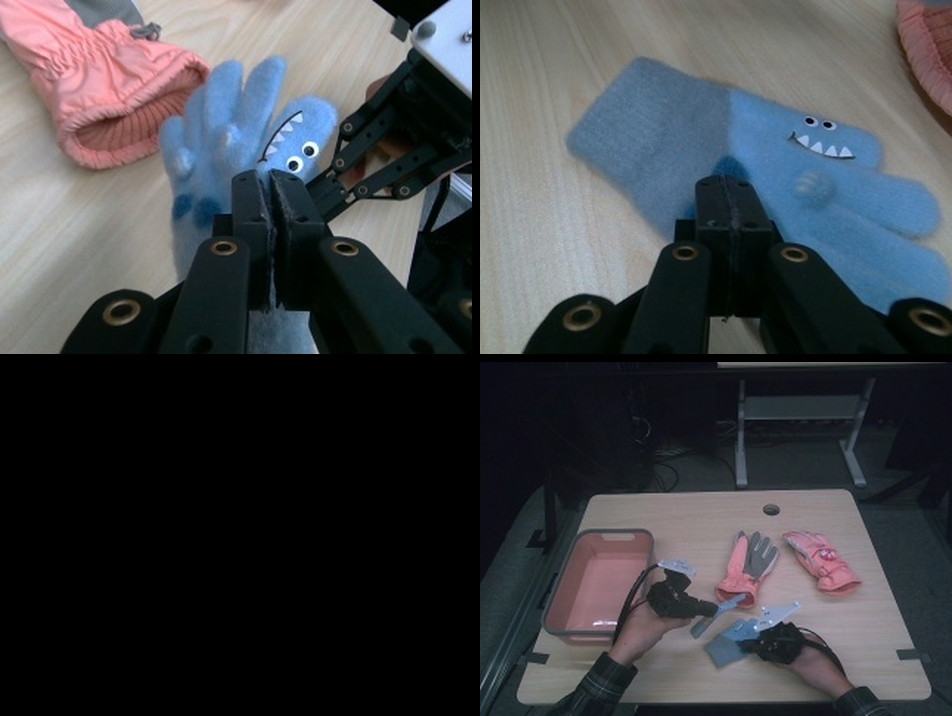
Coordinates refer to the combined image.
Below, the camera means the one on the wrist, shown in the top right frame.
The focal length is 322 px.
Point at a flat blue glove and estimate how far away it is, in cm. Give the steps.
Position in the image: (759, 158)
Edges: (578, 122), (913, 235)
Apparent span = √((913 − 578)² + (235 − 122)²) = 354 px
Actual span ≈ 13.9 cm
Distance = focal length × actual span / apparent span = 322 × 13.9 / 354 = 12.6 cm
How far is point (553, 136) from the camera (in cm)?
14.5
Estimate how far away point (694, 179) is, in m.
0.122
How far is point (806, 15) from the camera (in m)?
0.159
